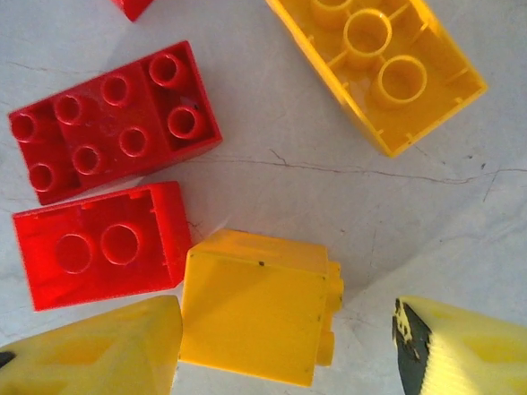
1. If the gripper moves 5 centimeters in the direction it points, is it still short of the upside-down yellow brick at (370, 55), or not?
No.
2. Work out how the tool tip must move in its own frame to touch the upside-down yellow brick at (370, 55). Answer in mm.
23 right, 61 up and 33 forward
